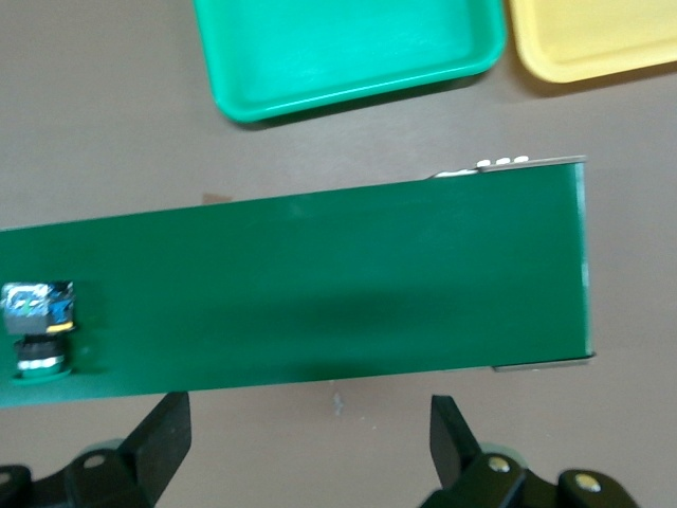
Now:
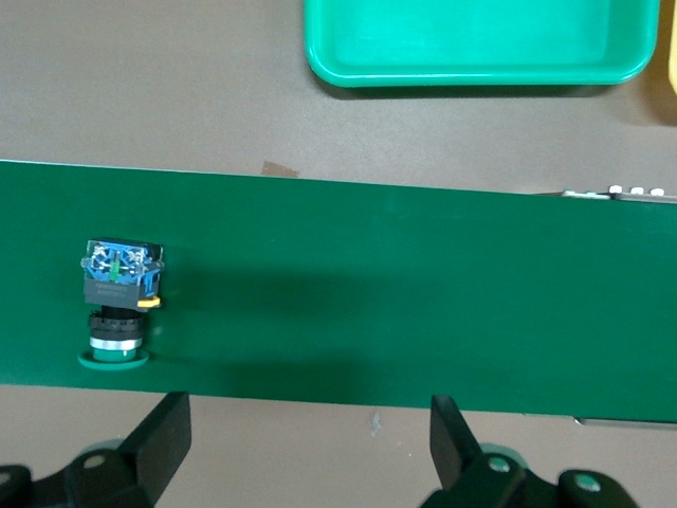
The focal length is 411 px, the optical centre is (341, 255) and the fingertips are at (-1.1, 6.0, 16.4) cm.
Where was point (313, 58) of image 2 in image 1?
[220, 103]
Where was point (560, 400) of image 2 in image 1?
[475, 354]
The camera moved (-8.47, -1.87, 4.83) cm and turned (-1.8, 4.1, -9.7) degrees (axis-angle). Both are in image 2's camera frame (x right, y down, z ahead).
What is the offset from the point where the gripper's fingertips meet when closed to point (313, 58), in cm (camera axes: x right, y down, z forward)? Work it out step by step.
In image 1: (220, 103)
Lens distortion: small
Corrected for the turn = (220, 103) rotated by (1.8, -4.1, 9.7) degrees = (215, 63)
Parallax in x = 215 - 313 = -98 px
Pixels from centre = 215 - 341 = -126 px
Depth = (focal length · move right - pixels from centre · move ahead) / parallax = (411 · (-8.47) - (-126) · 4.83) / (-98) = (-3481.17 - (-608.58)) / (-98) = -2872.59 / (-98) = 29.3 cm
Right of the camera ≈ -2.0 cm
Down from the camera ≈ -14.2 cm
Offset = (right, down, depth) - fingertips = (-2.0, -14.2, 29.3) - (-1.1, 6.0, 16.4) = (-0.9, -20.2, 12.9) cm
Between the fingers? no
